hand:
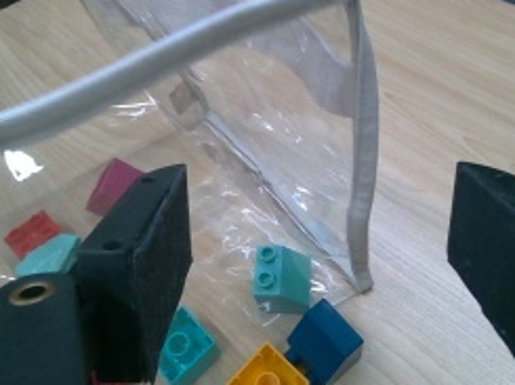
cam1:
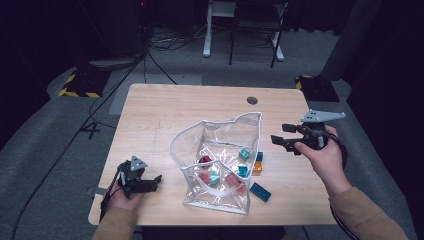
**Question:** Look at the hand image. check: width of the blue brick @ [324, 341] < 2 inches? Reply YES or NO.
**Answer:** YES

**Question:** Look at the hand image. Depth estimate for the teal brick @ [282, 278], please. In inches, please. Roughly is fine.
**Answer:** Looks like 10 inches.

